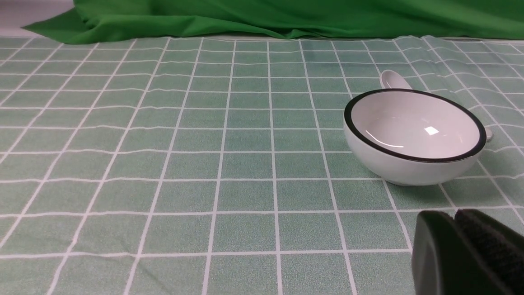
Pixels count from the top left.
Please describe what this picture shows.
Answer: The picture shows a white bowl with a black rim on a green surface marked with white grid lines, with a pale object partly visible behind the bowl and a dark gripper at the lower right.
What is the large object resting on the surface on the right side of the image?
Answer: A white bowl with a black rim
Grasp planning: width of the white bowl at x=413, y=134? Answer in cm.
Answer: About 11.2 cm, judging by the image.
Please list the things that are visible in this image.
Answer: The image contains a white bowl with a dark rim, a pale rounded object partly hidden behind it, a green surface with a white grid, green material in the background, and part of a dark gripper.
